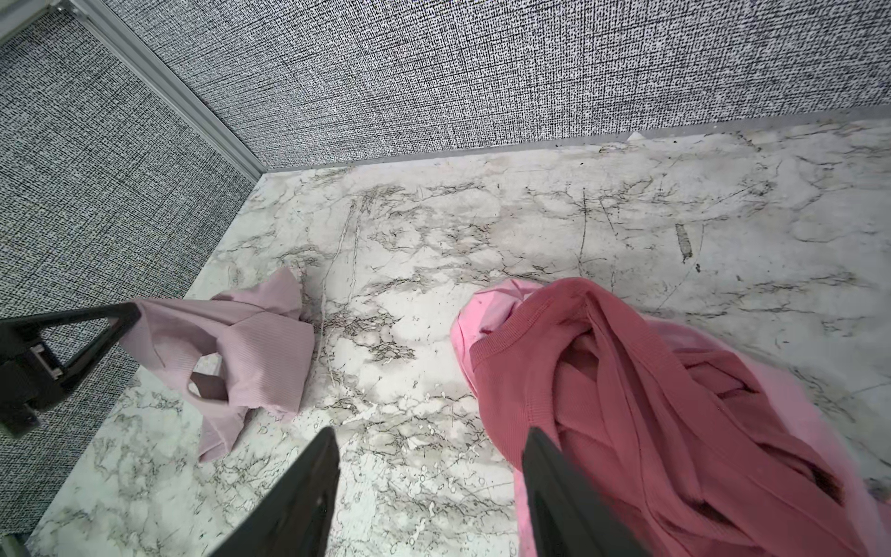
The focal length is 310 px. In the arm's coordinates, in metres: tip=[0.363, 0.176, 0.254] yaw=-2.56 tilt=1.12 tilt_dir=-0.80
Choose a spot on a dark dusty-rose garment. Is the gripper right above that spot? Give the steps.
Dark dusty-rose garment: at (627, 385)
Where the gripper would land: (528, 483)
Error right in the image ≈ 0.081 m
Error up in the image ≈ 0.041 m
Image right, in the arm's axes = (cos(yaw), sin(yaw)) = (cos(-2.56), sin(-2.56)) = (-0.836, -0.549)
Image up, in the arm's axes = (-sin(yaw), cos(yaw)) = (0.549, -0.836)
Move = error right * image right + error up * image up = 0.081 * (-0.836, -0.549) + 0.041 * (0.549, -0.836) = (-0.045, -0.079) m
Goal = tip + move = (0.363, 0.176) + (-0.045, -0.079) = (0.318, 0.097) m
Distance to move = sqrt((-0.045)^2 + (-0.079)^2) = 0.091 m
Lined up (within 0.02 m)? 0.091 >= 0.02, so no
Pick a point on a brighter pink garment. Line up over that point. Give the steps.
Brighter pink garment: at (486, 314)
Where the gripper would land: (528, 483)
Error right in the image ≈ -0.010 m
Error up in the image ≈ 0.134 m
Image right, in the arm's axes = (cos(yaw), sin(yaw)) = (cos(-2.56), sin(-2.56)) = (-0.836, -0.549)
Image up, in the arm's axes = (-sin(yaw), cos(yaw)) = (0.549, -0.836)
Move = error right * image right + error up * image up = -0.010 * (-0.836, -0.549) + 0.134 * (0.549, -0.836) = (0.082, -0.107) m
Goal = tip + move = (0.363, 0.176) + (0.082, -0.107) = (0.445, 0.069) m
Distance to move = sqrt(0.082^2 + (-0.107)^2) = 0.135 m
Already lined up (within 0.02 m)? 0.135 >= 0.02, so no
